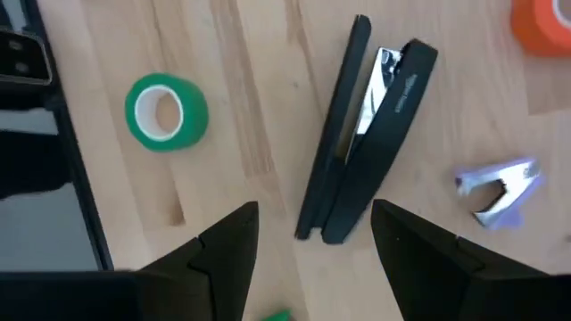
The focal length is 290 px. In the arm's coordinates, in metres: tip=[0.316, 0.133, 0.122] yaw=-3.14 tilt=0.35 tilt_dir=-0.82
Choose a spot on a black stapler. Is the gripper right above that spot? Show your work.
Black stapler: at (348, 175)
Spot straight below the gripper: (334, 175)
Offset right in the image ≈ 0.009 m
Offset up in the image ≈ 0.001 m
Image right, in the arm's axes = (cos(yaw), sin(yaw)) = (cos(-3.14), sin(-3.14)) = (-1.000, -0.002)
Image up, in the arm's axes = (-sin(yaw), cos(yaw)) = (0.002, -1.000)
Move = offset right × image right + offset up × image up = 0.009 × (-1.000, -0.002) + 0.001 × (0.002, -1.000) = (-0.009, -0.001) m
New position = tip + move = (0.316, 0.133) + (-0.009, -0.001) = (0.307, 0.132) m
Length of the move = √((-0.009)² + (-0.001)²) = 0.009 m
Lined up (within 0.02 m)? 0.009 < 0.02, so yes
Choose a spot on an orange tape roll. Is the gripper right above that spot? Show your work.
Orange tape roll: at (540, 16)
Spot straight below the gripper: (334, 175)
Offset right in the image ≈ 0.119 m
Offset up in the image ≈ 0.100 m
Image right, in the arm's axes = (cos(yaw), sin(yaw)) = (cos(-3.14), sin(-3.14)) = (-1.000, -0.002)
Image up, in the arm's axes = (-sin(yaw), cos(yaw)) = (0.002, -1.000)
Move = offset right × image right + offset up × image up = 0.119 × (-1.000, -0.002) + 0.100 × (0.002, -1.000) = (-0.119, -0.100) m
New position = tip + move = (0.316, 0.133) + (-0.119, -0.100) = (0.197, 0.033) m
Length of the move = √((-0.119)² + (-0.100)²) = 0.155 m
Lined up (within 0.02 m)? 0.155 ≥ 0.02, so no
